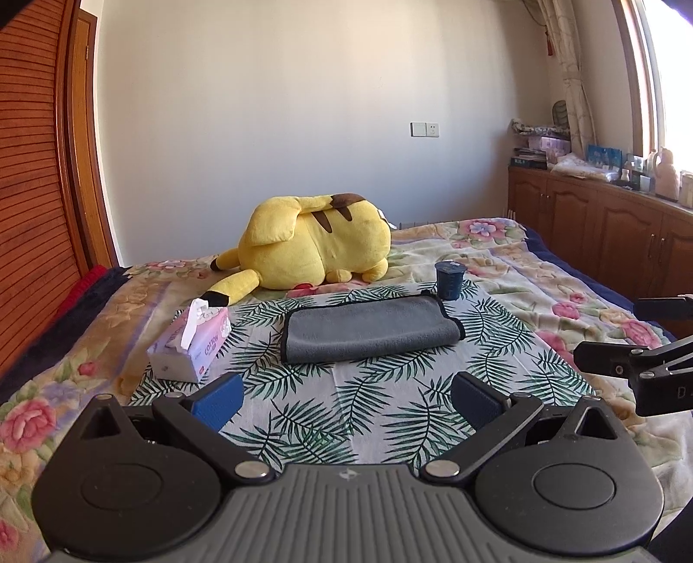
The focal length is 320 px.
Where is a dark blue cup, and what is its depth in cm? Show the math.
Location: (451, 282)
Opposite edges: (450, 260), (450, 300)
Apparent span = 300 - 260 = 40 px
Physical span ≈ 8.4 cm
Depth = focal length · physical span / apparent span = 320 · 8.4 / 40 = 67.2 cm
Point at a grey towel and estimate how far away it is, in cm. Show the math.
Location: (368, 331)
Opposite edges: (281, 340), (458, 319)
Apparent span = √((458 - 281)² + (340 - 319)²) = 178 px
Physical span ≈ 29.4 cm
Depth = focal length · physical span / apparent span = 320 · 29.4 / 178 = 52.9 cm
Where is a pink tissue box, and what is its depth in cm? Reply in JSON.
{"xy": [195, 346], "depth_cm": 43.9}
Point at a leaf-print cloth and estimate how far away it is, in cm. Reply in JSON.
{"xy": [347, 403], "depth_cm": 40.2}
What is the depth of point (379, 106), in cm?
152.8
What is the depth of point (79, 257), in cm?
69.3
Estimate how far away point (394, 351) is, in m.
0.49
